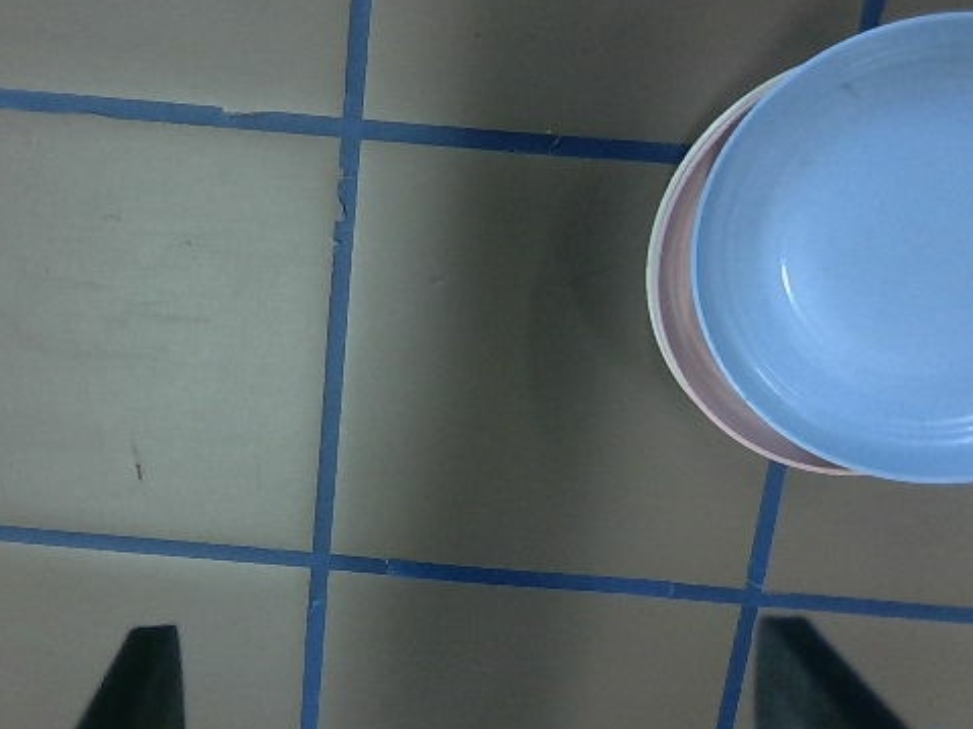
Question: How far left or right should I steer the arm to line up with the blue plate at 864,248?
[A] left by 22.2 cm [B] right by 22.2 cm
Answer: [B]

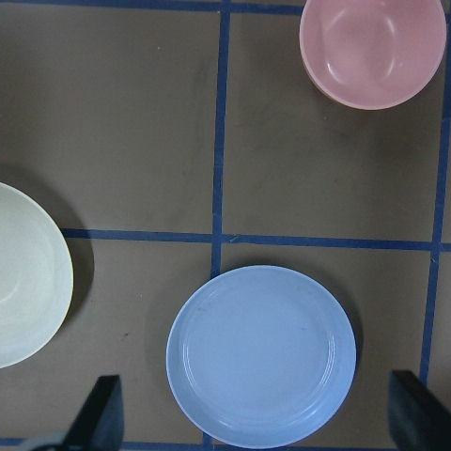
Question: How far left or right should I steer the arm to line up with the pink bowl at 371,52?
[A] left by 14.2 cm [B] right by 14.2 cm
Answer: [B]

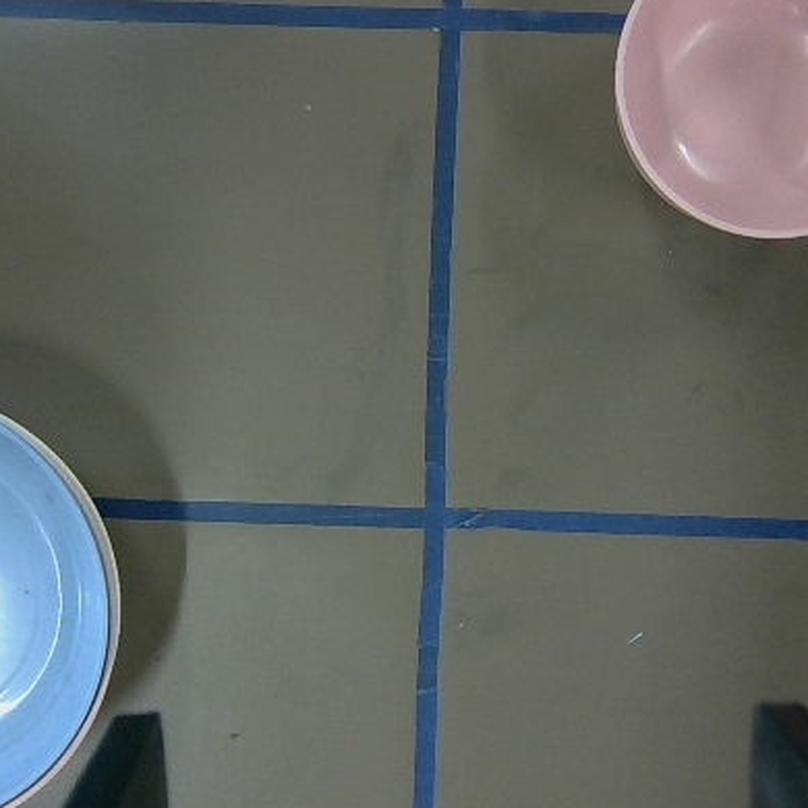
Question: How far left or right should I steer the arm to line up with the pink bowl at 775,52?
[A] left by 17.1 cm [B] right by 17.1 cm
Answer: [B]

